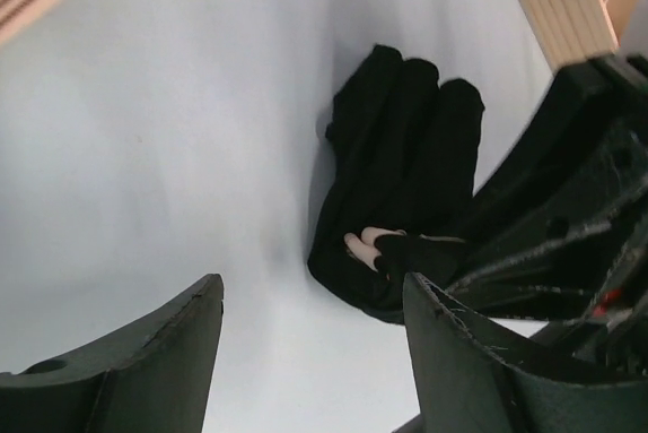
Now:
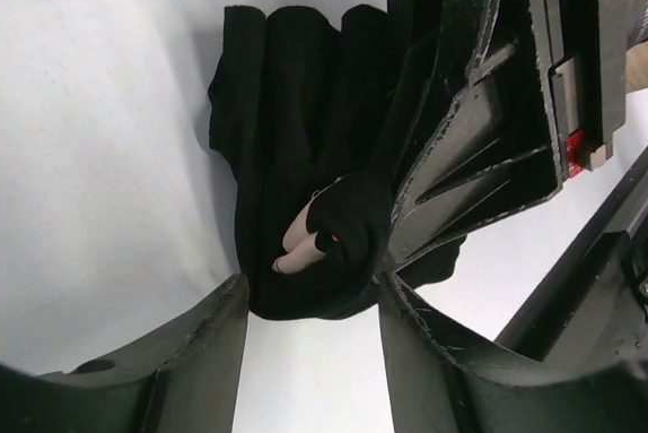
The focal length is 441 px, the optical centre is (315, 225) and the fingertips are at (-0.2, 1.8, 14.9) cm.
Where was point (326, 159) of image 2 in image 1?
[413, 181]
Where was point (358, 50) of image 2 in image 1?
[449, 111]
